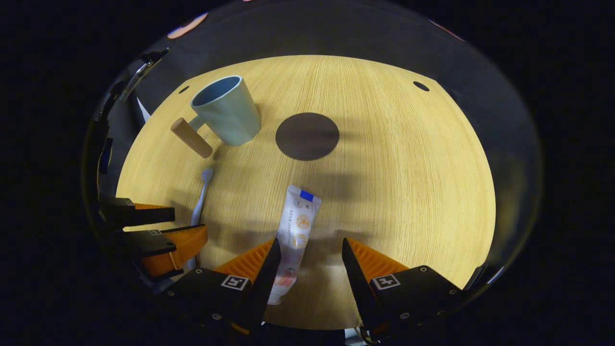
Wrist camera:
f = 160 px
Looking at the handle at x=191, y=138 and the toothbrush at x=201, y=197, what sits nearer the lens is the handle.
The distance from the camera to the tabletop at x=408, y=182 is seventeen centimetres.
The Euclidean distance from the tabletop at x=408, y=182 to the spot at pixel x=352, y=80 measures twenty-six centimetres.
